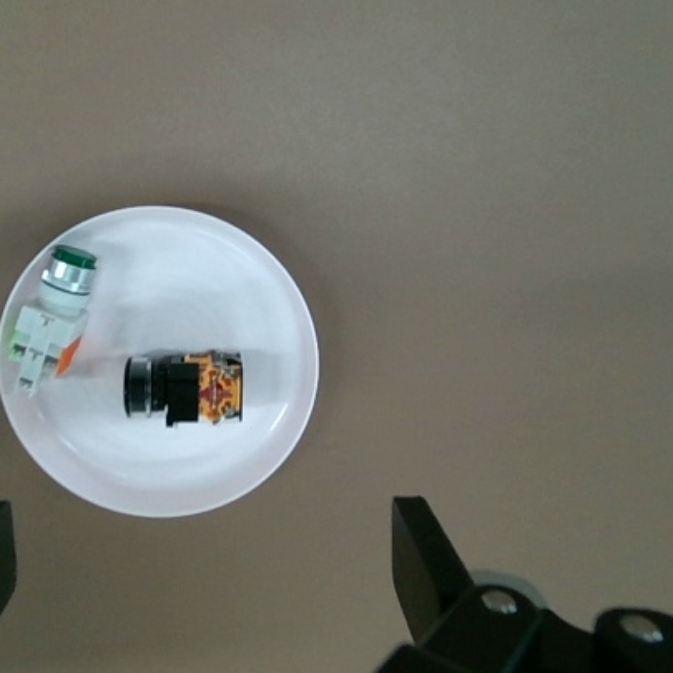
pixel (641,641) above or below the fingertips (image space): Below.
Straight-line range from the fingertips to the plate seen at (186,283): 22.2 centimetres.
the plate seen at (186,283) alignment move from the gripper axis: 2.1 centimetres left, 3.1 centimetres up.
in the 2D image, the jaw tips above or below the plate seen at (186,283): Below.
